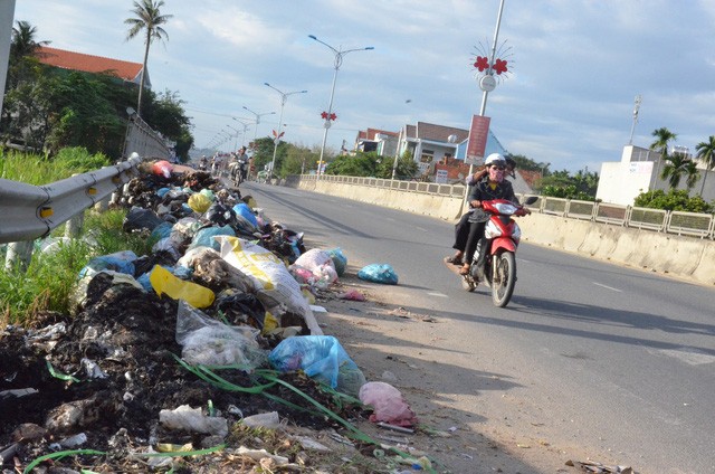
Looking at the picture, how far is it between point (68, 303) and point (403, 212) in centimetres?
3381

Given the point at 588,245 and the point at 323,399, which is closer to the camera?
the point at 323,399

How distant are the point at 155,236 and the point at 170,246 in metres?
1.19

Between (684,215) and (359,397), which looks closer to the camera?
(359,397)

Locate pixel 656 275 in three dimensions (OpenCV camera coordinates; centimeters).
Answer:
(703, 91, 1898)

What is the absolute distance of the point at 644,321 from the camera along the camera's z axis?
32.9ft

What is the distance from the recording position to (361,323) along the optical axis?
7.67 meters

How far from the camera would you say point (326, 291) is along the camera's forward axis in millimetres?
9453

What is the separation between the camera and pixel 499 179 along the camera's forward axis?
34.2 ft

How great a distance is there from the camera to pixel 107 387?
149 inches

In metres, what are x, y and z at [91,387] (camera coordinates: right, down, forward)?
(-1.23, 0.70, 3.73)

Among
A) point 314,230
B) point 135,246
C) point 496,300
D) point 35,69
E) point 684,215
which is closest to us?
point 135,246

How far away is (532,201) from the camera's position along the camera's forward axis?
994cm

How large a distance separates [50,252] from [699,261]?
17.2m

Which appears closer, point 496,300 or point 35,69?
point 496,300

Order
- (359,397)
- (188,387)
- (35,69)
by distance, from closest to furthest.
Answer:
(188,387), (359,397), (35,69)

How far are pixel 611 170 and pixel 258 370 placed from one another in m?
74.2

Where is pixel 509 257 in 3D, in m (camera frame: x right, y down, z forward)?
(1.80, 0.24, 9.53)

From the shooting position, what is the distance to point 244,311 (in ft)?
18.2

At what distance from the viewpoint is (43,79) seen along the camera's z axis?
3162 centimetres

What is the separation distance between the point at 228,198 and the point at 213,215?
12.9 feet

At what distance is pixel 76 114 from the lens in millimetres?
27719

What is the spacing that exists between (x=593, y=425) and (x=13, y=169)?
626 cm
